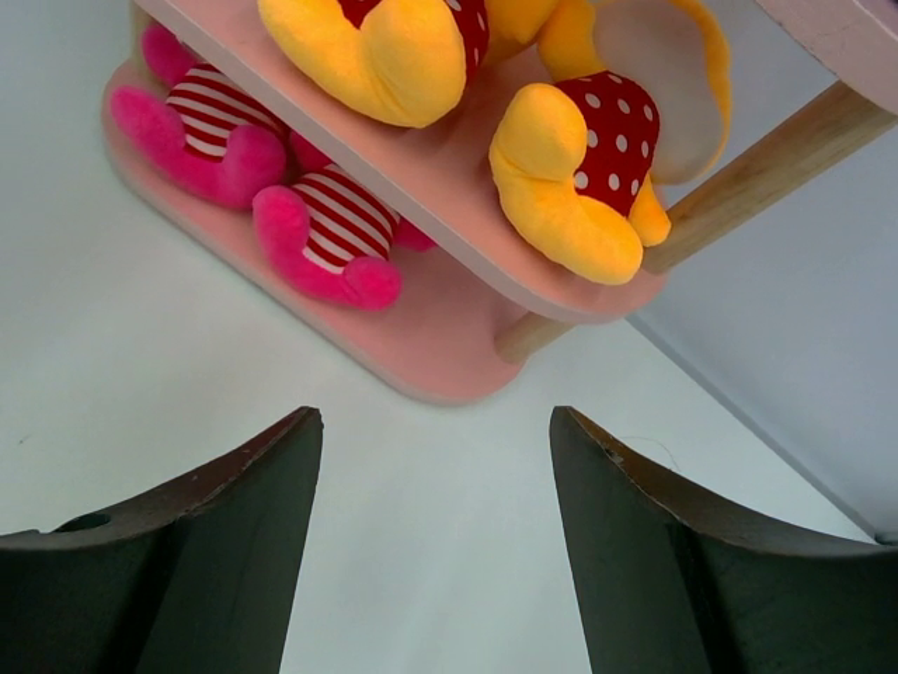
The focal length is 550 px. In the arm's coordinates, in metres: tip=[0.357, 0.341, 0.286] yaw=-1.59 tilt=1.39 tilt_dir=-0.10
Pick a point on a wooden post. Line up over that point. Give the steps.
Wooden post: at (839, 120)
Going straight down, the gripper lands at: (264, 544)
Offset right in the image ≈ 0.160 m
Offset up in the image ≈ 0.140 m
Image right, in the arm's axes = (cos(yaw), sin(yaw)) = (cos(-1.59), sin(-1.59)) = (-0.019, -1.000)
Image up, in the arm's axes = (-sin(yaw), cos(yaw)) = (1.000, -0.019)
Move = offset right × image right + offset up × image up = 0.160 × (-0.019, -1.000) + 0.140 × (1.000, -0.019) = (0.137, -0.163) m
Target = tip + move = (0.357, 0.341) + (0.137, -0.163) = (0.494, 0.178) m
Distance to move = √(0.137² + (-0.163)²) = 0.213 m
Already lined up (within 0.02 m)? 0.213 ≥ 0.02, so no
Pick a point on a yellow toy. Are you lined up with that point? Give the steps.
Yellow toy: at (632, 115)
Going straight down, the gripper lands at: (264, 544)
Offset right in the image ≈ 0.102 m
Offset up in the image ≈ 0.172 m
Image right, in the arm's axes = (cos(yaw), sin(yaw)) = (cos(-1.59), sin(-1.59)) = (-0.019, -1.000)
Image up, in the arm's axes = (-sin(yaw), cos(yaw)) = (1.000, -0.019)
Move = offset right × image right + offset up × image up = 0.102 × (-0.019, -1.000) + 0.172 × (1.000, -0.019) = (0.170, -0.105) m
Target = tip + move = (0.357, 0.341) + (0.170, -0.105) = (0.527, 0.236) m
Distance to move = √(0.170² + (-0.105)²) = 0.200 m
Lined up (within 0.02 m)? 0.200 ≥ 0.02, so no
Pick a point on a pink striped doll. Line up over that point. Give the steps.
Pink striped doll: at (326, 232)
Going straight down, the gripper lands at: (264, 544)
Offset right in the image ≈ -0.004 m
Offset up in the image ≈ 0.191 m
Image right, in the arm's axes = (cos(yaw), sin(yaw)) = (cos(-1.59), sin(-1.59)) = (-0.019, -1.000)
Image up, in the arm's axes = (-sin(yaw), cos(yaw)) = (1.000, -0.019)
Move = offset right × image right + offset up × image up = -0.004 × (-0.019, -1.000) + 0.191 × (1.000, -0.019) = (0.191, 0.000) m
Target = tip + move = (0.357, 0.341) + (0.191, 0.000) = (0.548, 0.341) m
Distance to move = √(0.191² + 0.000²) = 0.191 m
Already lined up (within 0.02 m)? 0.191 ≥ 0.02, so no
